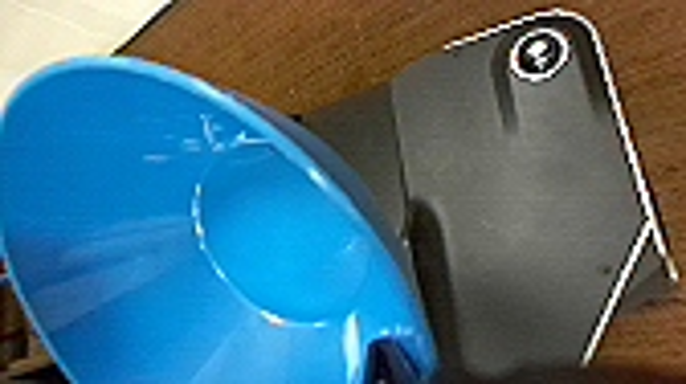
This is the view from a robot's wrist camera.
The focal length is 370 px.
The spot at 618,112 is at a depth of 36.8 cm.
The distance from the camera to the spot at 463,189 is 43.0 cm.
Along the camera's viewing axis, the spot at 622,300 is 35.0 cm out.
Looking at the spot at 296,30 and the spot at 328,316, what sits nearer the lens is the spot at 328,316.
Measured in 3D, the distance from the spot at 622,300 to the spot at 573,59 is 24.9 cm.
